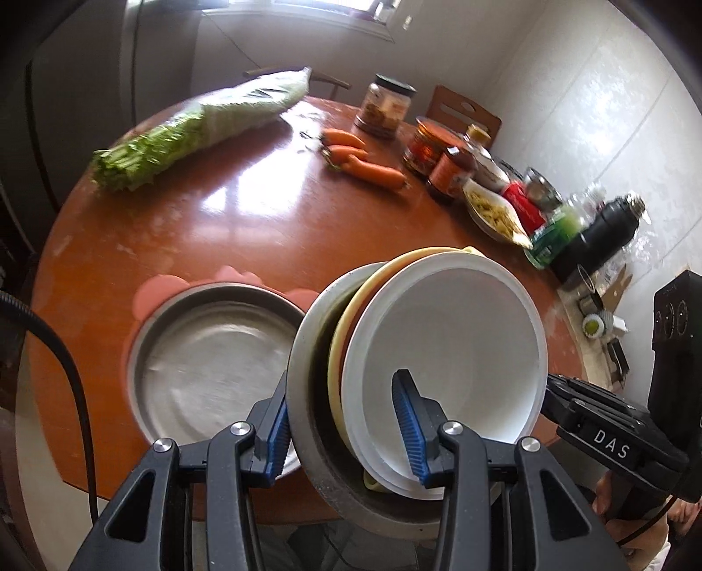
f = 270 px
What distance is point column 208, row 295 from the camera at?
17.5 cm
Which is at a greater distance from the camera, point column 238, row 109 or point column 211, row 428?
point column 238, row 109
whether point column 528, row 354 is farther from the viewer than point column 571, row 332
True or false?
false
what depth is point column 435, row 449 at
7.1 cm
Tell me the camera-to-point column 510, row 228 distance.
46.3 cm
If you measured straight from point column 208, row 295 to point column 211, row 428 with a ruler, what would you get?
9.2 cm
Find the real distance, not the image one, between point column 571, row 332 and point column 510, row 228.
25.0 cm
